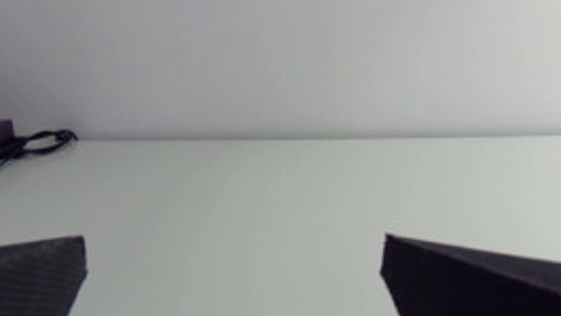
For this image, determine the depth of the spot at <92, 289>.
Around 41 centimetres.
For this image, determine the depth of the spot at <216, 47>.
Around 77 centimetres.
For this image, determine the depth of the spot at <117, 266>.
Around 45 centimetres.
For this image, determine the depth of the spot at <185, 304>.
Around 39 centimetres.
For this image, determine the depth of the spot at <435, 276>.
Around 9 centimetres.
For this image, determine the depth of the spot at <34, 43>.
Around 77 centimetres.
